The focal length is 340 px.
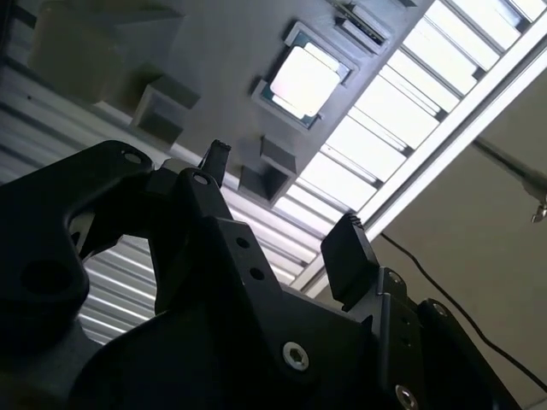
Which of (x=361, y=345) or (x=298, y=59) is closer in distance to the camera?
(x=361, y=345)

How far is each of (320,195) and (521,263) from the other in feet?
4.457

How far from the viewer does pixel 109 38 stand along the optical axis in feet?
0.419

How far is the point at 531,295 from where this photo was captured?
1.436m

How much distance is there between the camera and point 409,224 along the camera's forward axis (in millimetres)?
1154

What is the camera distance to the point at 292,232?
0.349 metres

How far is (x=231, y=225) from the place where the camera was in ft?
0.290

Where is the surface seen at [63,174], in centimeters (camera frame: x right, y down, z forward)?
(-5.0, -0.7, 8.0)

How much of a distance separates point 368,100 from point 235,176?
0.434 feet

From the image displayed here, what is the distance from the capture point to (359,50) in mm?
251

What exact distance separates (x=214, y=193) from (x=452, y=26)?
250mm

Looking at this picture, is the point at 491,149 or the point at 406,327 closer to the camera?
the point at 406,327

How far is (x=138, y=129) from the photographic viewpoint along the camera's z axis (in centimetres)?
24.7

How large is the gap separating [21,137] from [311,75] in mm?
257

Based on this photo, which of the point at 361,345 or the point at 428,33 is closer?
the point at 361,345

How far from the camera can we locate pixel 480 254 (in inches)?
49.26

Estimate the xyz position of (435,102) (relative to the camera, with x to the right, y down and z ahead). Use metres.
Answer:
(0.136, -0.085, 0.281)
